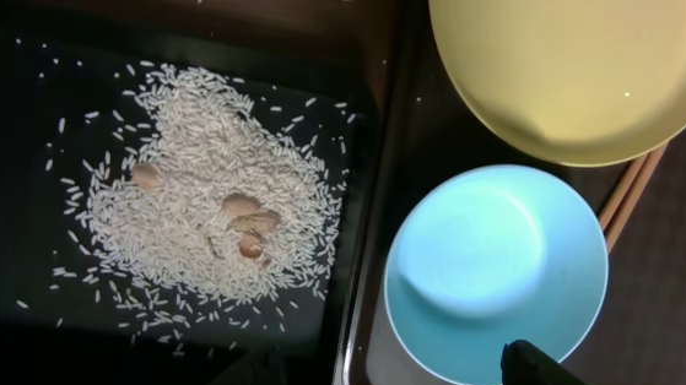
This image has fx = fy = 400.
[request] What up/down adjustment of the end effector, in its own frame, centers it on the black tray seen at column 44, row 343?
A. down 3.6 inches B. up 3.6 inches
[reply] A
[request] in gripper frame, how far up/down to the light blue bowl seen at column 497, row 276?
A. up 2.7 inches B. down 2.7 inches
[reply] B
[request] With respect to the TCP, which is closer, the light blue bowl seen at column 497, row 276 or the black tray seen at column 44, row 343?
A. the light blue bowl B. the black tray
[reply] A
